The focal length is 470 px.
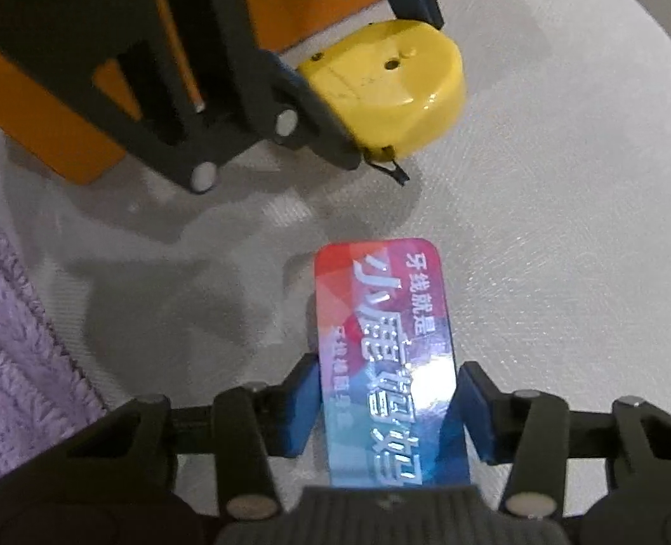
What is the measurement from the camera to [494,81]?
0.813 feet

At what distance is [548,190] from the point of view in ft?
0.770

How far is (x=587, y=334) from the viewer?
0.707 ft

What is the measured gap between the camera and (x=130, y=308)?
0.699ft

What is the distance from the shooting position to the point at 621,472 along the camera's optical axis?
0.062 metres

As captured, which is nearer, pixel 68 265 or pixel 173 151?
pixel 173 151

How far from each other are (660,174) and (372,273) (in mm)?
211

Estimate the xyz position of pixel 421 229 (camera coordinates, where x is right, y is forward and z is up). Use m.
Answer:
(0.041, 0.226, 0.021)

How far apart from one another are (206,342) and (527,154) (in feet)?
0.625

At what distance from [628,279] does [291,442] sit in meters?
0.210

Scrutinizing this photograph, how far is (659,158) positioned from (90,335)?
0.334 meters

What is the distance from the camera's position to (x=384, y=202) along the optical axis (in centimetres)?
22.7

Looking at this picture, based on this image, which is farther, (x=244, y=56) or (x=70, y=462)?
(x=244, y=56)

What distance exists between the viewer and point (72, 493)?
5.8 centimetres

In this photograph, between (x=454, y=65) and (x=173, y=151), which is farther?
(x=454, y=65)

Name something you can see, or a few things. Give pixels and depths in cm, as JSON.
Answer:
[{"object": "flat red-and-blue floss box", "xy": [388, 356], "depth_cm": 13.9}, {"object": "grey sofa cushion", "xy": [622, 184], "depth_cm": 23.5}]

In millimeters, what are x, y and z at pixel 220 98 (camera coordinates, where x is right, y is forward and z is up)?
(-29, 108, 41)

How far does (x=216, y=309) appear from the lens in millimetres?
213
